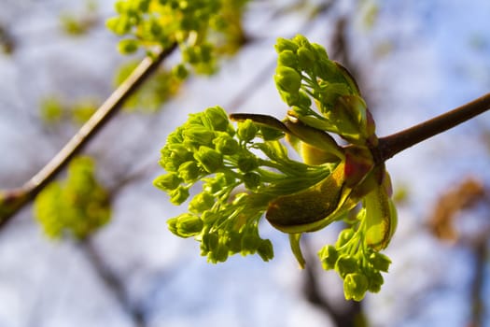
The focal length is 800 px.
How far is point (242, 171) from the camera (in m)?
0.13
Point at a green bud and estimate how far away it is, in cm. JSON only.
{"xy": [199, 135], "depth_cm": 13.3}
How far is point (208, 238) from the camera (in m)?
0.13
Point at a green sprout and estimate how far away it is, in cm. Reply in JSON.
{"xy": [285, 181], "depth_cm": 13.6}
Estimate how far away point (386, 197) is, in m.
0.14
